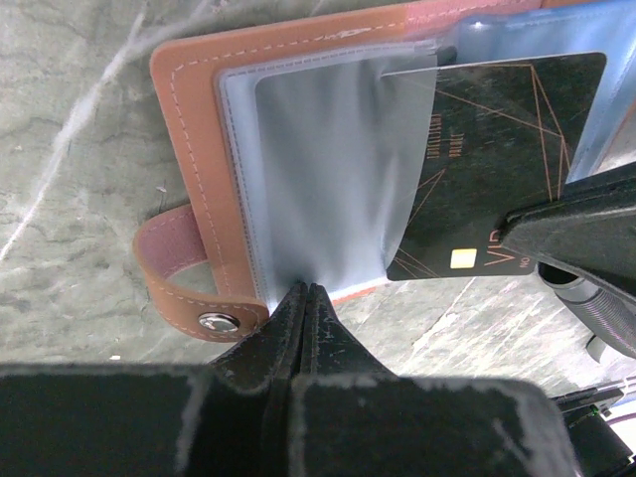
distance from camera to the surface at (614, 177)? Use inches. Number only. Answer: 4.9
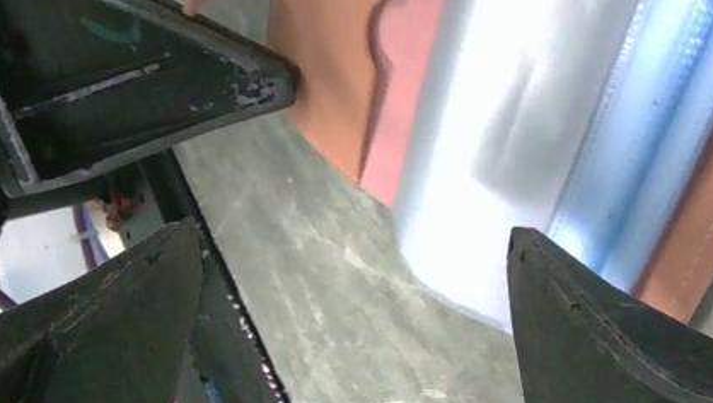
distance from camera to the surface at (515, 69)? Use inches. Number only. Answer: 6.1
